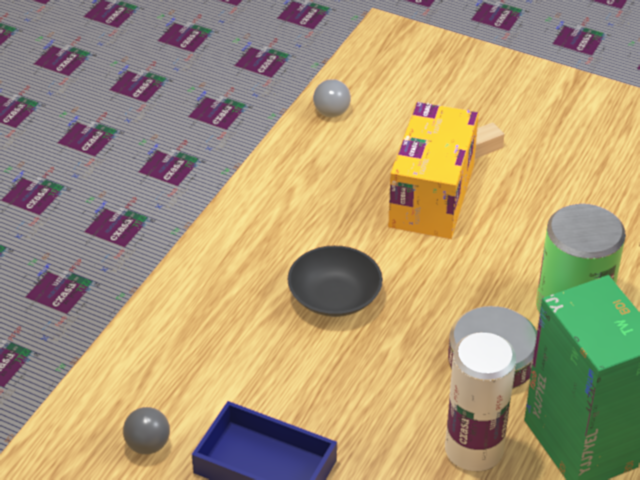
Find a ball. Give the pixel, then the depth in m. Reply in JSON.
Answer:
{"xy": [146, 430], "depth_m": 1.354}

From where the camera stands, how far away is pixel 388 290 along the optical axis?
60.28 inches

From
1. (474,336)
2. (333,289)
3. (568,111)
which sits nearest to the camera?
(474,336)

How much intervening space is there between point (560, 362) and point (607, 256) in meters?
0.16

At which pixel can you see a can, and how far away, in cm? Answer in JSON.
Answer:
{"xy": [479, 401], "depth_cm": 129.7}

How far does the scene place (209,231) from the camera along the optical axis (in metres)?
1.59

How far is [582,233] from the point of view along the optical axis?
143.2 cm

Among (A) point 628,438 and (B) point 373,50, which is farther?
(B) point 373,50

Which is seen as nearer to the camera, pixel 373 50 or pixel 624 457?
pixel 624 457

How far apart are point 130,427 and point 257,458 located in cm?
11.7

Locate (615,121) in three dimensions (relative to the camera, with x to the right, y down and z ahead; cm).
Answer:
(33.3, -13.4, 172.1)

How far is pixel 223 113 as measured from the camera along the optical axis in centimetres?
268.0

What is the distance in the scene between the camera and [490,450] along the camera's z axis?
4.417 ft

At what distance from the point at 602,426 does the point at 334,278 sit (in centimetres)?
35.0

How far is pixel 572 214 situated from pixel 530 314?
0.12 m

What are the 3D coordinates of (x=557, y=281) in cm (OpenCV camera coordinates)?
(22.5, 3.9, 145.0)

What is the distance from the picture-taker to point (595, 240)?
4.676ft

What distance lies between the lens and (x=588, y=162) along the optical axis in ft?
5.48

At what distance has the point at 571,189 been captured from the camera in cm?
163.9
